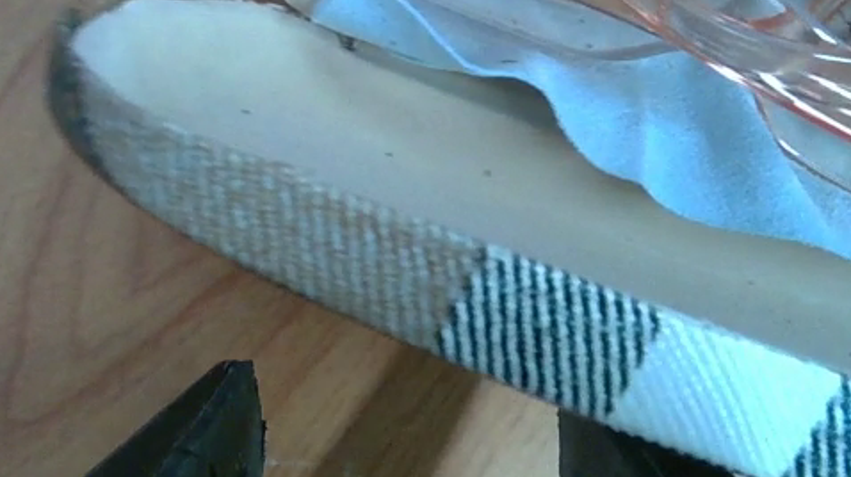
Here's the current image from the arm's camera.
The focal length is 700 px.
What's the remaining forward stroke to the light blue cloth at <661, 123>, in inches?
1 inch

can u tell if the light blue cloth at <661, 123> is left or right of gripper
Right

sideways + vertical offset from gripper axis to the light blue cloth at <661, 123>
0.038 m to the right, 0.030 m up

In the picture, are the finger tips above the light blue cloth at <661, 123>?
No

